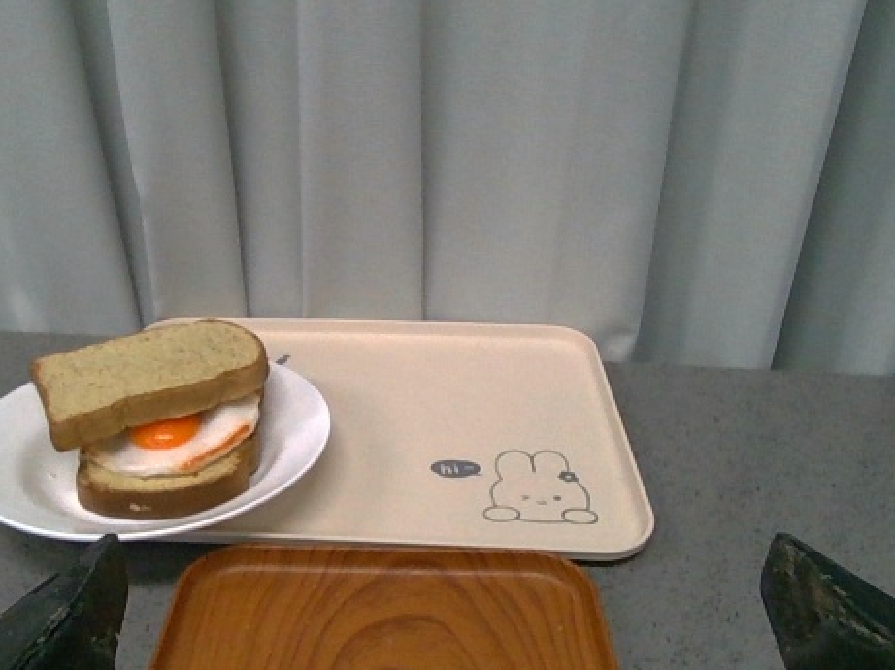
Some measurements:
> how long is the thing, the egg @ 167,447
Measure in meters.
Around 0.093 meters
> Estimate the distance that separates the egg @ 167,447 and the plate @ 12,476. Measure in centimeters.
Around 9.8 centimeters
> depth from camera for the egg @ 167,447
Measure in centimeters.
Around 46.5 centimeters
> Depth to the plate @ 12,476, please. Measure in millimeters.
Around 469 millimeters
